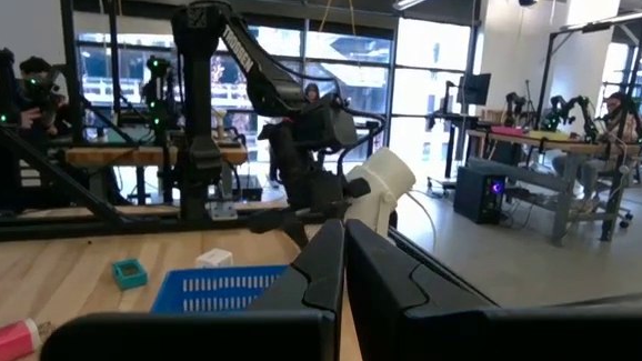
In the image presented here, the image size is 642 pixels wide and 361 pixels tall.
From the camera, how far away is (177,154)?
2.332ft

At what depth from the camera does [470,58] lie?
4672 mm

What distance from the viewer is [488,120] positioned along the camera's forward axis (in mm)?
3591

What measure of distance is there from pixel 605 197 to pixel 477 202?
1.103 m

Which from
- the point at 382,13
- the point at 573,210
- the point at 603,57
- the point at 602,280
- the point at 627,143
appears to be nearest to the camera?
the point at 602,280

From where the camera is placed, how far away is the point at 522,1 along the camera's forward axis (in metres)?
4.212

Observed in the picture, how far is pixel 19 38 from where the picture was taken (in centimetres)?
275.8

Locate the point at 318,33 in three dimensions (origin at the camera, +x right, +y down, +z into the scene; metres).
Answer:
(-0.035, -1.731, 4.254)

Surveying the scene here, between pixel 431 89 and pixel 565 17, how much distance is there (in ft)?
5.360

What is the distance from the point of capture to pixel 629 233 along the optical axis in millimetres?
3205

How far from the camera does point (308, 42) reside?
4.253m

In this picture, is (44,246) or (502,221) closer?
(44,246)

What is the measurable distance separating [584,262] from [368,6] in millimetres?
3432

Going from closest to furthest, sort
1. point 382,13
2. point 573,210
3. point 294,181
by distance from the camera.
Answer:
point 294,181
point 573,210
point 382,13

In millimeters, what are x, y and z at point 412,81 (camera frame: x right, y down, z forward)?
(1161, -1256, 4606)

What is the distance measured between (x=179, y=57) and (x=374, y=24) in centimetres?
416.7

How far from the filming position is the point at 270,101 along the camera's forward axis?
19.85 inches

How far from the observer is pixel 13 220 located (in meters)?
0.659

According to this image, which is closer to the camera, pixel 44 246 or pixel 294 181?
pixel 294 181

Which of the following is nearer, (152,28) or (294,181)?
(294,181)

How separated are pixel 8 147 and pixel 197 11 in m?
0.389

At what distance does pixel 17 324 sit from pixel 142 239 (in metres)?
0.299

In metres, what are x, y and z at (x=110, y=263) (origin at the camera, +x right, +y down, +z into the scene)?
(-0.328, 0.130, 0.556)
